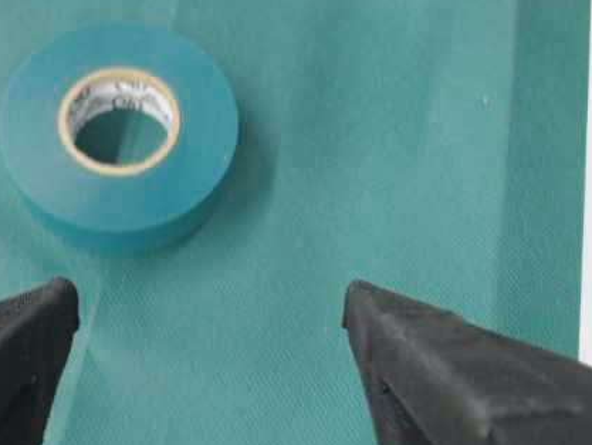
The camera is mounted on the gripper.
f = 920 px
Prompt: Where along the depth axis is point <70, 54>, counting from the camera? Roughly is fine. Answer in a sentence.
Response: Seen from the camera, point <70, 54> lies at a depth of 29 centimetres.

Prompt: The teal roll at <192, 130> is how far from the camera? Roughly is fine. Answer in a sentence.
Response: The distance from the camera to the teal roll at <192, 130> is 28 centimetres.

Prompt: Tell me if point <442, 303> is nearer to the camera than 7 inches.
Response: No.

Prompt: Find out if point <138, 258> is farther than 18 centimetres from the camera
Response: Yes.

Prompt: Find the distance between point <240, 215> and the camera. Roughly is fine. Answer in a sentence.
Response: Along the camera's viewing axis, point <240, 215> is 29 centimetres out.

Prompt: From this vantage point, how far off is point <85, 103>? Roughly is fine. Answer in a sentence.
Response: The estimated depth of point <85, 103> from the camera is 29 centimetres.

